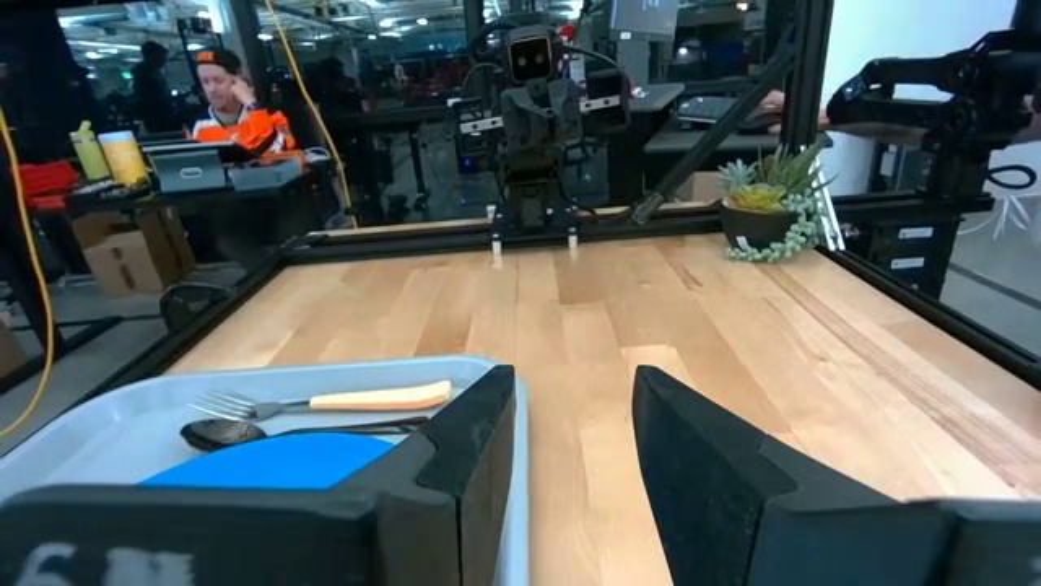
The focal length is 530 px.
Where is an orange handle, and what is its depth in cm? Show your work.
Position in the image: (413, 397)
Edges: (313, 409), (449, 393)
Size in the image = sqrt((449 - 313)**2 + (409 - 393)**2) = 137 px
Actual size ~ 11.0 cm
Distance from the camera = focal length * actual size / size in the image = 530 * 11.0 / 137 = 42.6 cm
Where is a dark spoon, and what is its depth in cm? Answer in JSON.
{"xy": [212, 433], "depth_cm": 37.8}
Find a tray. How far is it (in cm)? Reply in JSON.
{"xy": [109, 445], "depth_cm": 39.7}
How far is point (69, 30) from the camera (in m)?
3.178
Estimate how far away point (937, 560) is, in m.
0.035
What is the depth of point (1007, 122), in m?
0.707
